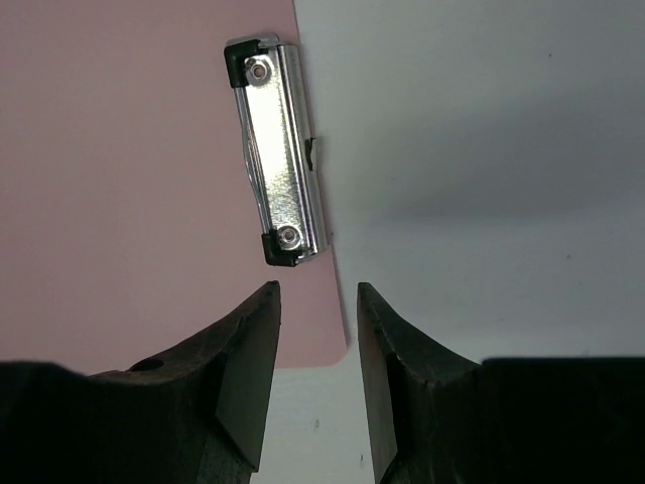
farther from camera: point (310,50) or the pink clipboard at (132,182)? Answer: pink clipboard at (132,182)
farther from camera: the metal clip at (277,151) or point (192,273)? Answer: point (192,273)
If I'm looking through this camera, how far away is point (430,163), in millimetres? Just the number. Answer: 173
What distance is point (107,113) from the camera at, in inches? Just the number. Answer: 6.9
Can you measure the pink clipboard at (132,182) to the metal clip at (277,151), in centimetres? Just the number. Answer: 7.4
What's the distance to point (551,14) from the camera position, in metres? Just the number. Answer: 0.150
